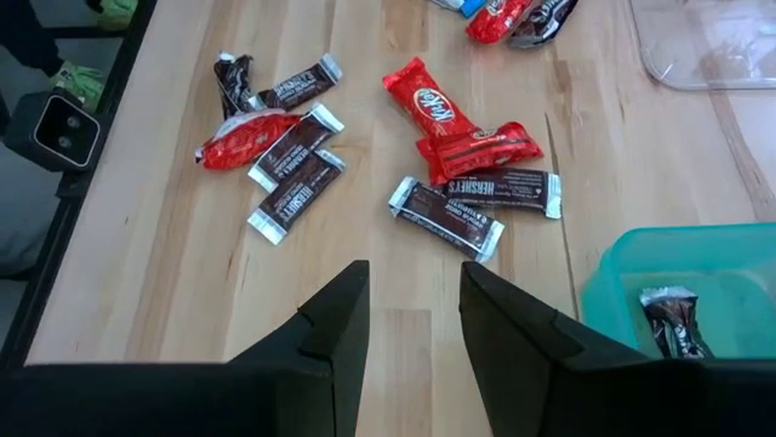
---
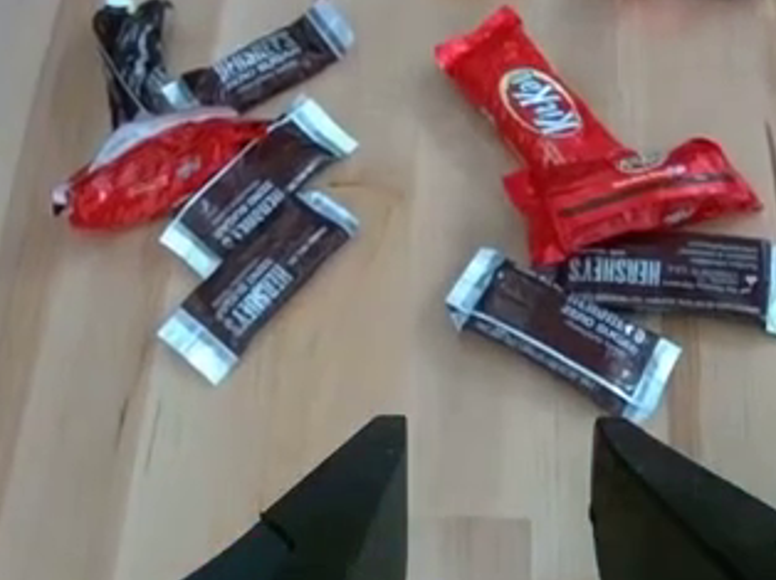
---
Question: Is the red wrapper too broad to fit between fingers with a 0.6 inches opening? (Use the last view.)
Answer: yes

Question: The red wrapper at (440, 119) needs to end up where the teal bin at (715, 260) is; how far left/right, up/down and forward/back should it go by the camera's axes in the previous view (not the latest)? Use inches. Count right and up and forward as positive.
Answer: +6.0, -3.8, -2.4

